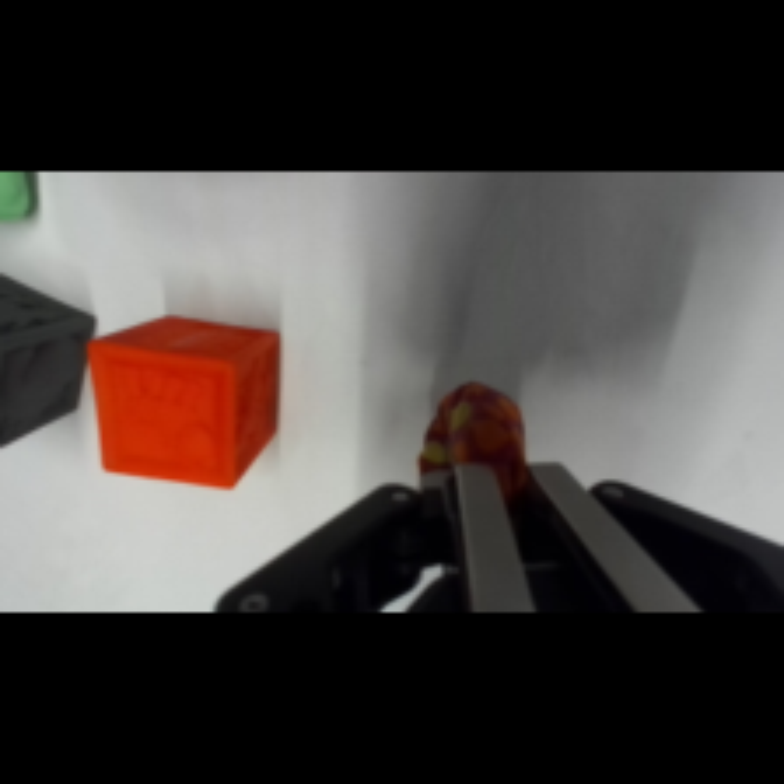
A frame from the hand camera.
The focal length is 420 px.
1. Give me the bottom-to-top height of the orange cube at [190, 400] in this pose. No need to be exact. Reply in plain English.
It's 0.05 m tall.
